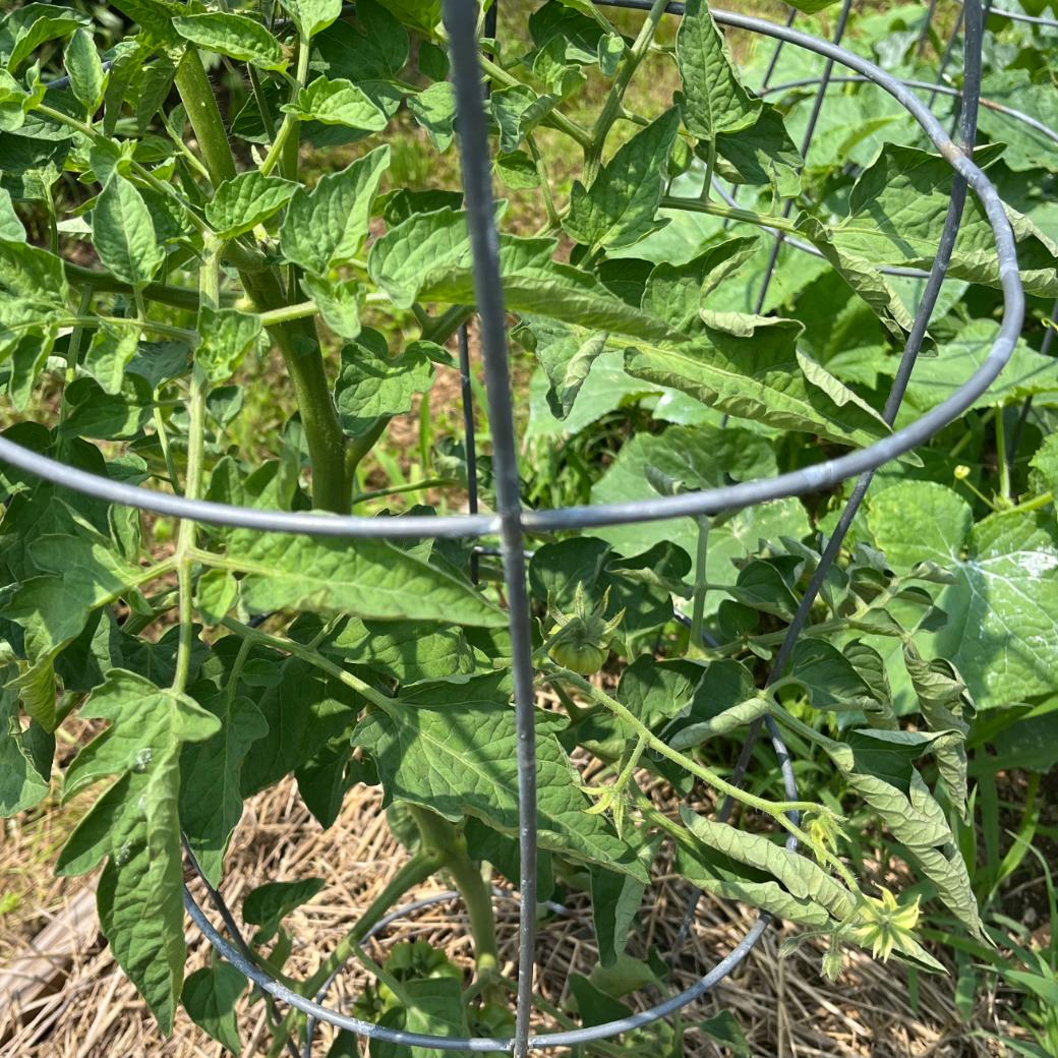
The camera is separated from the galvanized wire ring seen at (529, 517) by 0.465 m.
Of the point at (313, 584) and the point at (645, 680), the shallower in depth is the point at (313, 584).
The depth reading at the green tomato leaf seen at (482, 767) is 0.564 m.
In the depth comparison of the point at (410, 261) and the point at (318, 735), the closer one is the point at (410, 261).
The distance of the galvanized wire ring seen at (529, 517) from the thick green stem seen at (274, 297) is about 0.175 m.
